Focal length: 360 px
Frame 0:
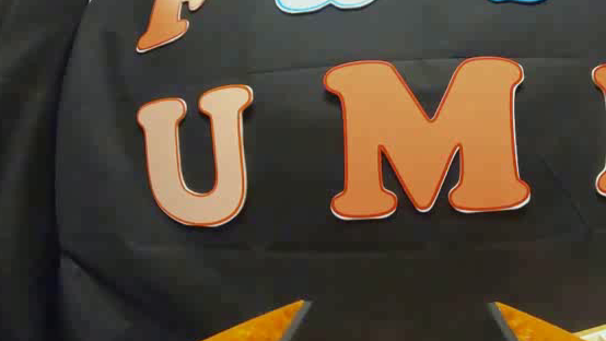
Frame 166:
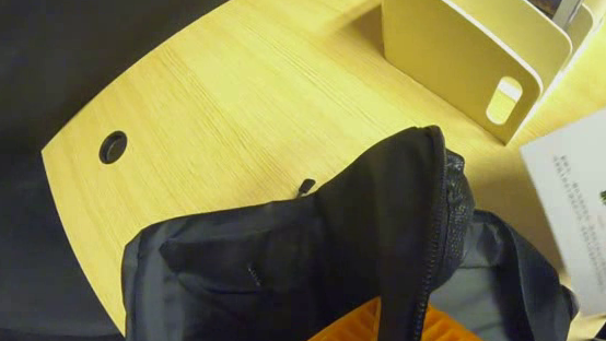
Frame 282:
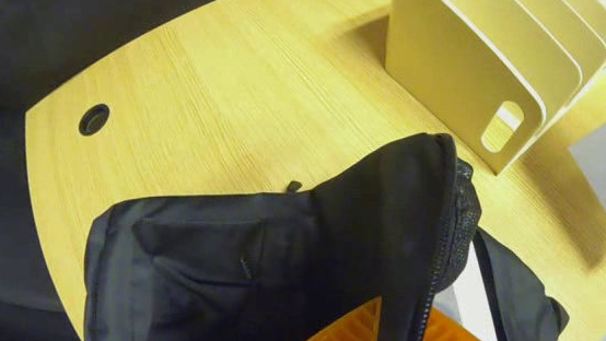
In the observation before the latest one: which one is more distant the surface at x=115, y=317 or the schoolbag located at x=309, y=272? the surface at x=115, y=317
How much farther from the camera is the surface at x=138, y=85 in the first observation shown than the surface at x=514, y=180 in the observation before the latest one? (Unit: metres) 0.456 m
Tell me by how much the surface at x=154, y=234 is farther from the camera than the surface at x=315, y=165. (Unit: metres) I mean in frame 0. 0.116 m
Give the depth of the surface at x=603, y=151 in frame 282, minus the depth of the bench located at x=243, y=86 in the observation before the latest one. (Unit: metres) -0.245 m
